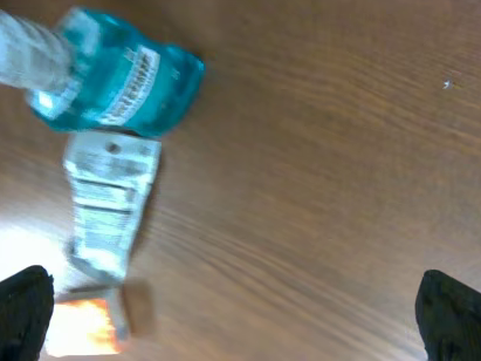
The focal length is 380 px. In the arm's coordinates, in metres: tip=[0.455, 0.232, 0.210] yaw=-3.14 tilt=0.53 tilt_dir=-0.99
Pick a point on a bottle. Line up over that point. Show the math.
Bottle: at (104, 79)
Where the gripper would land: (317, 197)
Offset right in the picture ≈ -0.109 m
Offset up in the picture ≈ 0.075 m
Picture right, in the arm's axes = (cos(yaw), sin(yaw)) = (cos(-3.14), sin(-3.14)) = (-1.000, -0.002)
Picture up, in the arm's axes = (-sin(yaw), cos(yaw)) = (0.002, -1.000)
Move = offset right × picture right + offset up × picture up = -0.109 × (-1.000, -0.002) + 0.075 × (0.002, -1.000) = (0.109, -0.075) m
Goal = tip + move = (0.455, 0.232) + (0.109, -0.075) = (0.564, 0.157) m
Length of the move = √(0.109² + (-0.075)²) = 0.132 m
Lined up before the move (within 0.02 m)? 0.132 ≥ 0.02, so no
